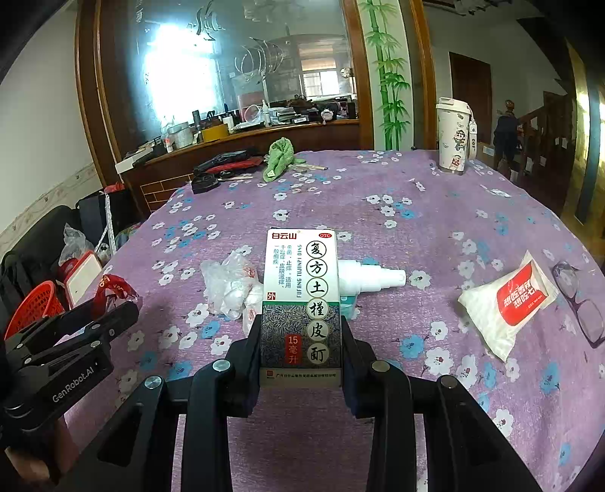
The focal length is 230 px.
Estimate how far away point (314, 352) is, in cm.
9.0
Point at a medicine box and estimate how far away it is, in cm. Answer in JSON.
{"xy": [301, 299], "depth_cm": 10.0}
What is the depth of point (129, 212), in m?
1.026
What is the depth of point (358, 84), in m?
0.608
